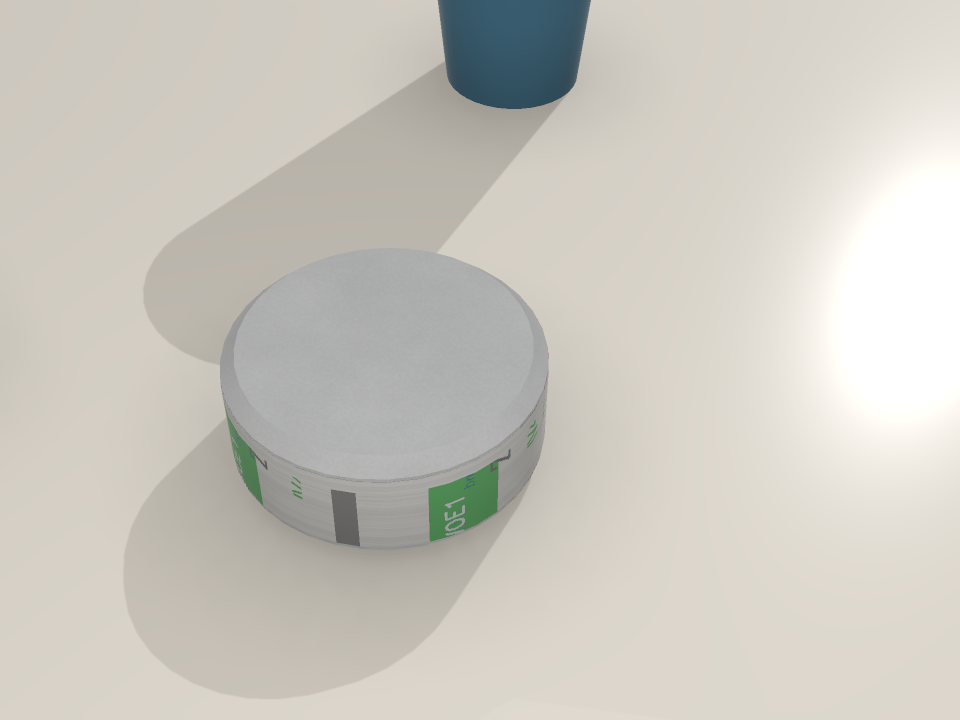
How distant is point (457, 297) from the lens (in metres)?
0.356

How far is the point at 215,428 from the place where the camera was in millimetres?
369

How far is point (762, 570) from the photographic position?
0.336 meters

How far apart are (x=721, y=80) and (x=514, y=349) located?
0.662 feet

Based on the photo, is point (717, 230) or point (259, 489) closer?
point (259, 489)

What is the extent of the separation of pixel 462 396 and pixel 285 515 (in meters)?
0.055

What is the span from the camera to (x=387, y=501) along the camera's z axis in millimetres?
322

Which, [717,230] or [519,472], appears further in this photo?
[717,230]

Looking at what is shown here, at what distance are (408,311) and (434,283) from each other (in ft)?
0.043

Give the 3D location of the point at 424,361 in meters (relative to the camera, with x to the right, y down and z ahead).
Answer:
(-0.014, 0.000, 0.339)

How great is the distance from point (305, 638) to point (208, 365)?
100mm

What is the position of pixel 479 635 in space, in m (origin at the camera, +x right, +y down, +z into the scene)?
(0.000, 0.066, 0.322)

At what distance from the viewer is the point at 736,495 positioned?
1.161 feet

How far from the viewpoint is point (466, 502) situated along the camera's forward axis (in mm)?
331

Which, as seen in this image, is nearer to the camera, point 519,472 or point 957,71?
point 519,472

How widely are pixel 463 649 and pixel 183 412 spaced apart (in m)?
0.110

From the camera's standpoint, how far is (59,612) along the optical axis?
326mm

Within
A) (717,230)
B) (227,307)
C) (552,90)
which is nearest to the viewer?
(227,307)

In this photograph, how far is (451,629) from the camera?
32.3 cm

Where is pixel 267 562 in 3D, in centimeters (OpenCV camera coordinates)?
(-5.4, 5.1, 33.7)

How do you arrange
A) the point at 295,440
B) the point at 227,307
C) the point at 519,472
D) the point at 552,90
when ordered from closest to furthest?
the point at 295,440 < the point at 519,472 < the point at 227,307 < the point at 552,90

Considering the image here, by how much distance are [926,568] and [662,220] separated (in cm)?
15.0

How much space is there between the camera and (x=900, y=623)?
1.067 feet
